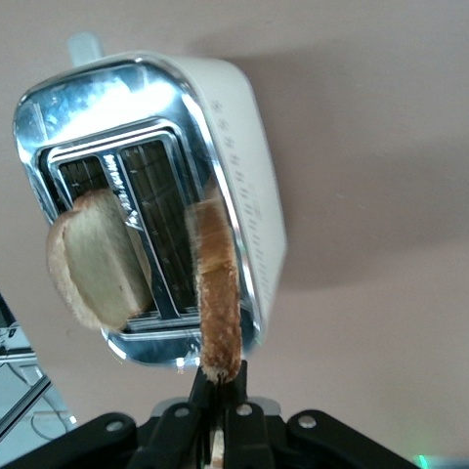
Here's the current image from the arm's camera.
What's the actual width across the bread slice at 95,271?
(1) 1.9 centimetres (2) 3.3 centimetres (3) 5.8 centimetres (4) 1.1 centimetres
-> 3
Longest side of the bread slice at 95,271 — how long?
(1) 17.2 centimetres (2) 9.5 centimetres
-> 2
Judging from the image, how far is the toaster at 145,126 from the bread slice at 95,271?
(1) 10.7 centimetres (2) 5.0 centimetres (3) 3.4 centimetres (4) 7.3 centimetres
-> 1
